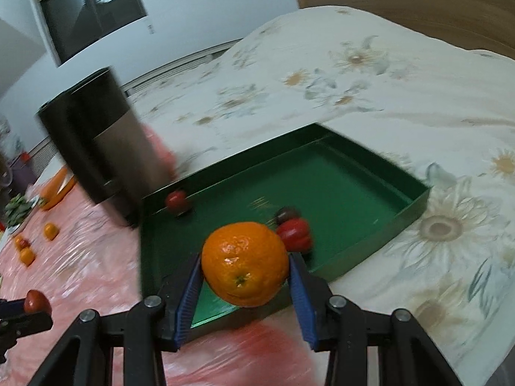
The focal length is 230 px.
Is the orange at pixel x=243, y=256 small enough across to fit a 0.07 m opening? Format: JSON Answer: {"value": true}
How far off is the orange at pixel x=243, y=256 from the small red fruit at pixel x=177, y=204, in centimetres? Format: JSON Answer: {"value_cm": 21.0}
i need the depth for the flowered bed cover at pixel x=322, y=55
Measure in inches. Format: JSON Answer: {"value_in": 21.3}
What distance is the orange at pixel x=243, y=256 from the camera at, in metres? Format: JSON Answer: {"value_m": 0.097}
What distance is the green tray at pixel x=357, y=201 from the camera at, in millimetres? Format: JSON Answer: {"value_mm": 237}
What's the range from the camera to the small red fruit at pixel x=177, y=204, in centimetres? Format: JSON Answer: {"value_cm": 28.8}
